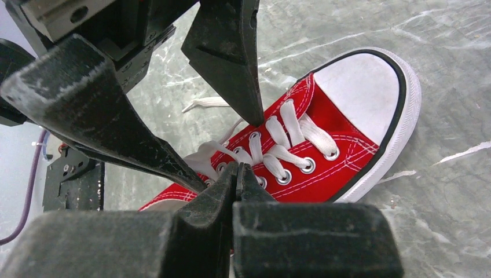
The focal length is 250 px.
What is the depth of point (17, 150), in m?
0.467
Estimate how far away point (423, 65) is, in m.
0.182
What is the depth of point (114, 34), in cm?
11.2
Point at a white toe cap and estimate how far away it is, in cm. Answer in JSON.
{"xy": [356, 81], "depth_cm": 15.4}
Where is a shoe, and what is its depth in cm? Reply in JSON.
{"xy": [321, 152], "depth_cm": 15.1}
